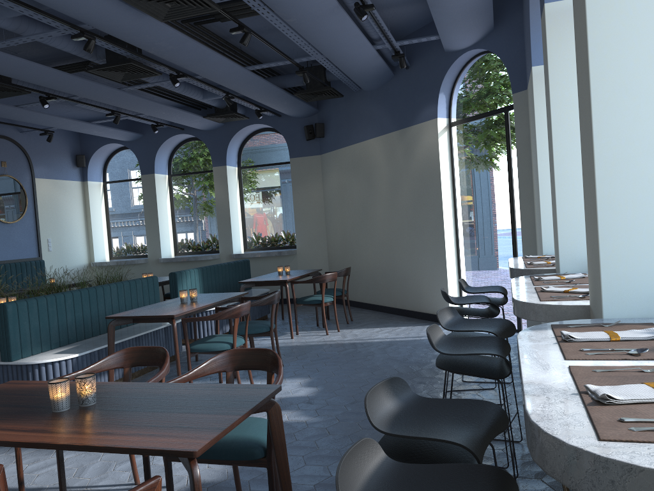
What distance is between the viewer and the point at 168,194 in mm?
11717

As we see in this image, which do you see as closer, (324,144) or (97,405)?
(97,405)

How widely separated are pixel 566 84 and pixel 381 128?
5.02 metres

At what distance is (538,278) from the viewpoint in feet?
10.6

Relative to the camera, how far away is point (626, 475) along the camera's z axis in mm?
893

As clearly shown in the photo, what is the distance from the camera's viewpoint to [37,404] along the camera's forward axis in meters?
2.35

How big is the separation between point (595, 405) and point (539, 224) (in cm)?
437

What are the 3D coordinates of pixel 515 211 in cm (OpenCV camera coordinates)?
(217, -39, 653)

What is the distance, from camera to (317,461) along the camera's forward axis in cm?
340

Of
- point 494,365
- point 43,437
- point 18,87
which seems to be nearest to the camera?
point 43,437

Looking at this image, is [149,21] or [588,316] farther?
[149,21]

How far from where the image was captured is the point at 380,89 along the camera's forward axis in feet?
27.5

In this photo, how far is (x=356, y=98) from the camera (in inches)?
354

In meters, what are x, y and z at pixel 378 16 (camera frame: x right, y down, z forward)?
(0.52, -2.33, 5.78)

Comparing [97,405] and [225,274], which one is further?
[225,274]

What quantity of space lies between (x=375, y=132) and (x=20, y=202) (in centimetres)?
653

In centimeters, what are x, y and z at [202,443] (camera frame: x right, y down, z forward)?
(-39, 62, 177)

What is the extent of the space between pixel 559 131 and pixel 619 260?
1.75 metres

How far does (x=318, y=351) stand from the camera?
250 inches

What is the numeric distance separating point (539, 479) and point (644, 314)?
1.38 meters

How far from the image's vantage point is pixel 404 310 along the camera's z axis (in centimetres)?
825

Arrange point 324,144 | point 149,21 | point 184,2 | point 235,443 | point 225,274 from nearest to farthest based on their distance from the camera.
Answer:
1. point 235,443
2. point 184,2
3. point 149,21
4. point 225,274
5. point 324,144

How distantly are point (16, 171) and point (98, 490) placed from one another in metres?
8.62
